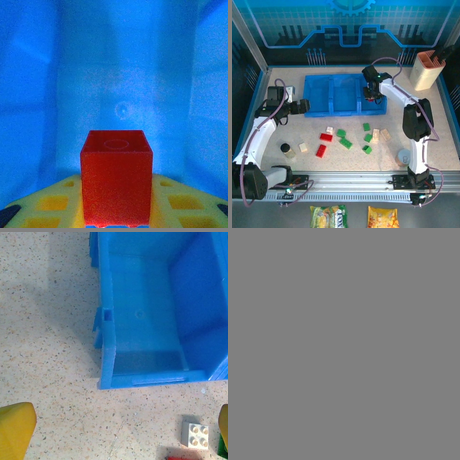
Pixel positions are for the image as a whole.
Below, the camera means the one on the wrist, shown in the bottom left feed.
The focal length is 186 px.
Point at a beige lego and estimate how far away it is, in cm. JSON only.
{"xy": [195, 435], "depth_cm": 25.6}
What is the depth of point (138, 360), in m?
0.28
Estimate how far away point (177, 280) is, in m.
0.31
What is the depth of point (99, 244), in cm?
18.8
